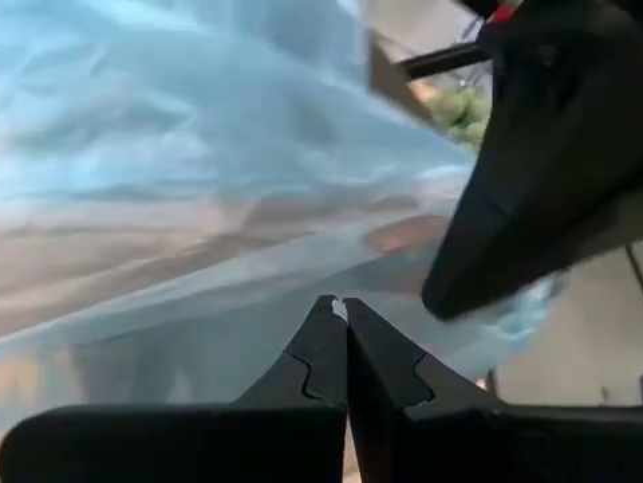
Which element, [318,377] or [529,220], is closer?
[318,377]

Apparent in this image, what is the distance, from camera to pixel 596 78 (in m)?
0.089

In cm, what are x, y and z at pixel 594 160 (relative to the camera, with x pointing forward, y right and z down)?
(9.8, 6.1, -1.8)

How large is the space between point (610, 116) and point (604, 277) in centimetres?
236.8

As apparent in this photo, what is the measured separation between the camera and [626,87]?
8.7 centimetres

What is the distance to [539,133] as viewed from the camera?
0.102 metres

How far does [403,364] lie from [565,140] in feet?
0.208

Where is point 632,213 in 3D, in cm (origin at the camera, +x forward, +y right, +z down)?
(10.6, 7.5, -0.7)

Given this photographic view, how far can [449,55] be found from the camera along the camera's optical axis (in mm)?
511

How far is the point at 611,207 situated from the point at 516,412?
9.0cm

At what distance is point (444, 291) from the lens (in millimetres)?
121

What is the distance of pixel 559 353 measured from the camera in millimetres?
1649

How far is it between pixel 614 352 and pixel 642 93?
2.090m

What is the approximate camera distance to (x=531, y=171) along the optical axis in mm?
102

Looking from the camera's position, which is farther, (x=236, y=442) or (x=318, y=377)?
(x=318, y=377)

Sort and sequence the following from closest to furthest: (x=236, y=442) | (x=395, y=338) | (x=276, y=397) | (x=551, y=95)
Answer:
(x=236, y=442), (x=276, y=397), (x=395, y=338), (x=551, y=95)

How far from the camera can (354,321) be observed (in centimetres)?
9.0
